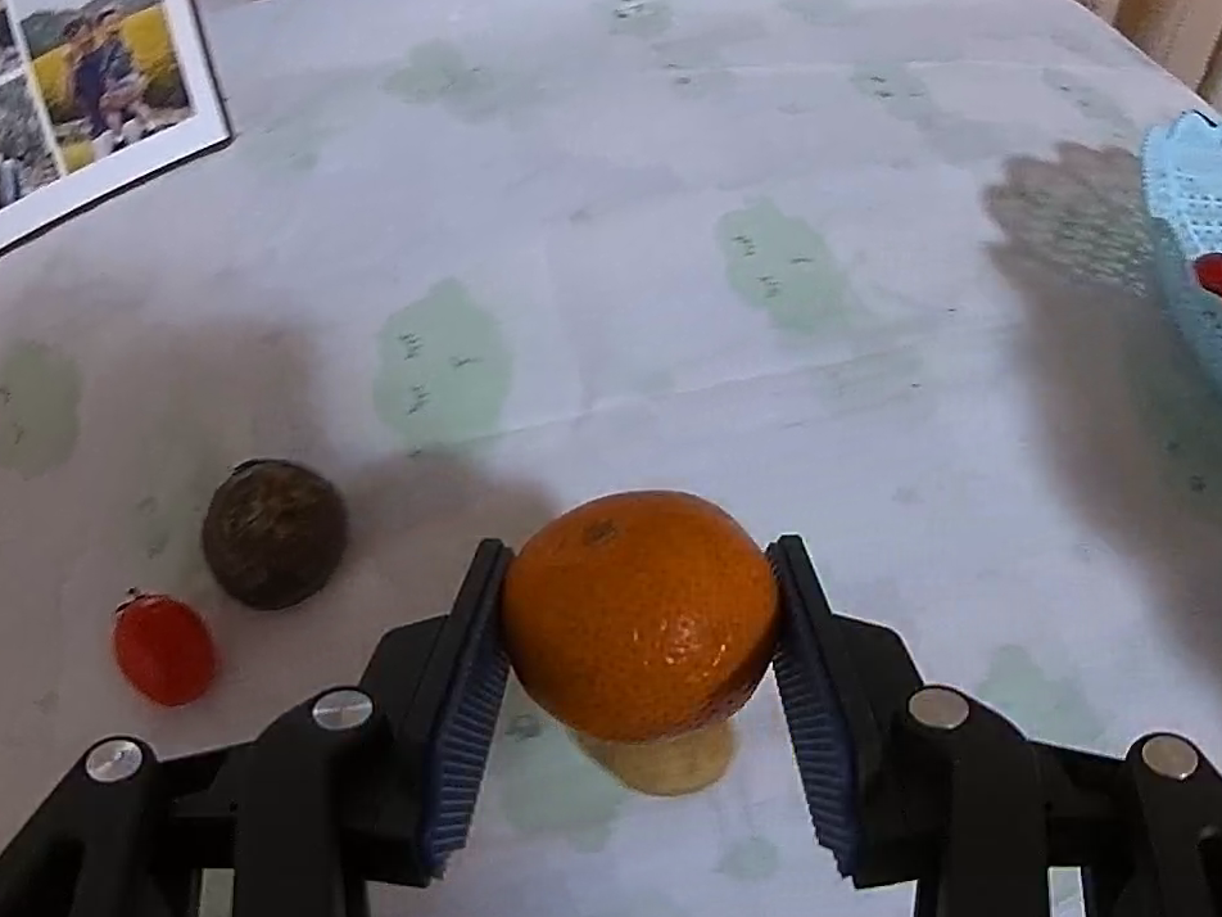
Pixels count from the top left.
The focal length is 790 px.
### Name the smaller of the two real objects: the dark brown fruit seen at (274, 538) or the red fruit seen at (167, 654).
The red fruit.

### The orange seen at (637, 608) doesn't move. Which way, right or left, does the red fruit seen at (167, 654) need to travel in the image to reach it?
Right.

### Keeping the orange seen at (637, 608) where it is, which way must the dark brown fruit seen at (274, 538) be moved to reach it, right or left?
Right.

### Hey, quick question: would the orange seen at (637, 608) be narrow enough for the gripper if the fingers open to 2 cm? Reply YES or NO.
NO.

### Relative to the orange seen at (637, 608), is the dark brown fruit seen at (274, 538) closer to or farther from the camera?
Farther.

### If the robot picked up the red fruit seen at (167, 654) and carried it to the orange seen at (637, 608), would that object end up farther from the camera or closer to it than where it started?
Closer.

